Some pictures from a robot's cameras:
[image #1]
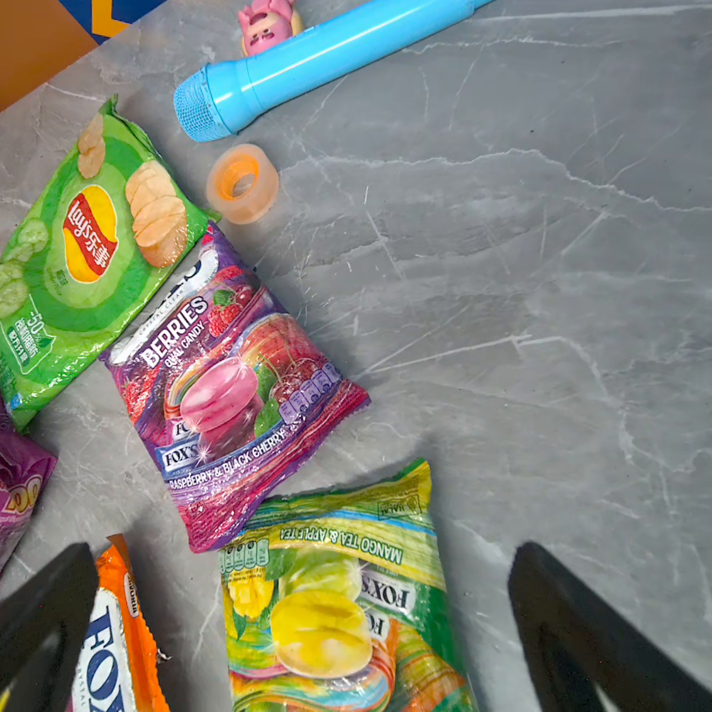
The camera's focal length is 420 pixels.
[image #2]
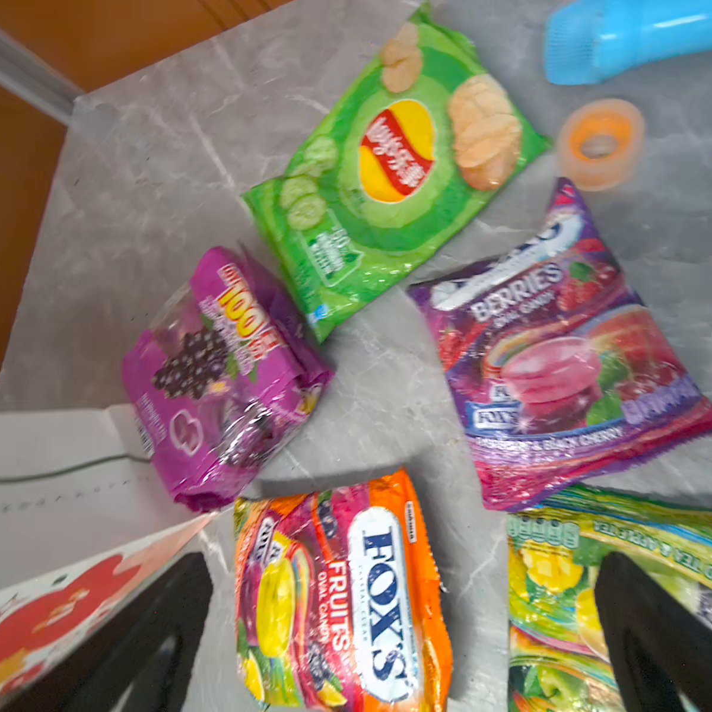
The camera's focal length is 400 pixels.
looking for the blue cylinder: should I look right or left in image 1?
Left
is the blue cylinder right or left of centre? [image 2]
Right
